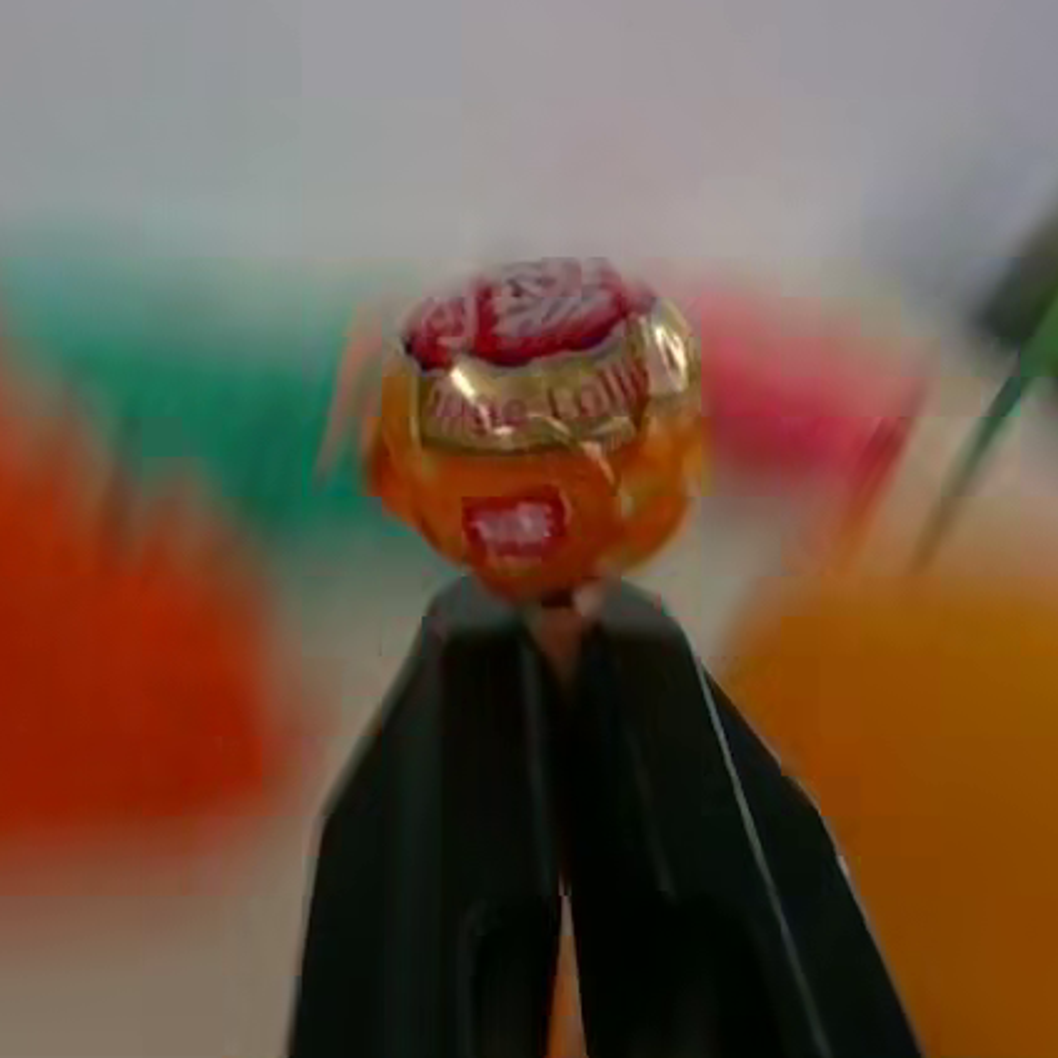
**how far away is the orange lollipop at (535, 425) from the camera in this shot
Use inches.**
2.9 in.

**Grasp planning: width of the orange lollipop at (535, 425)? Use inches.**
1.1 in.

